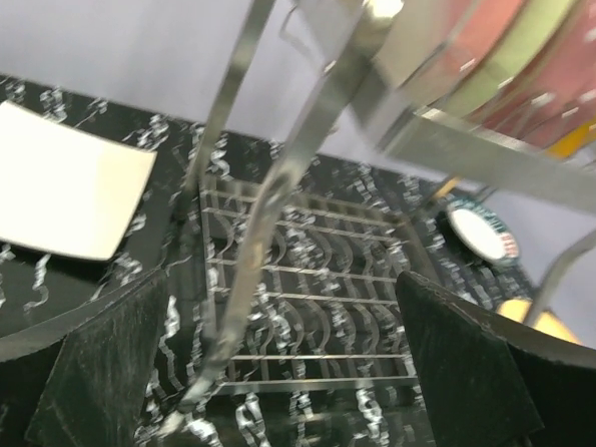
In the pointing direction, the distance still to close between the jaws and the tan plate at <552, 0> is 0.11 m.
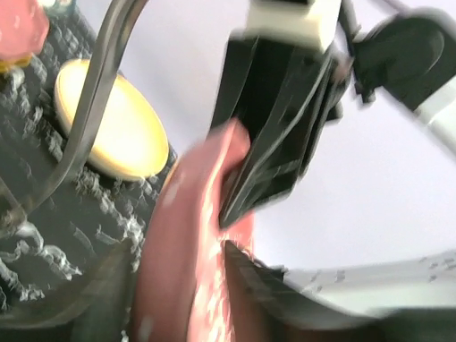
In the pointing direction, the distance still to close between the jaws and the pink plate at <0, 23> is 0.33 m.
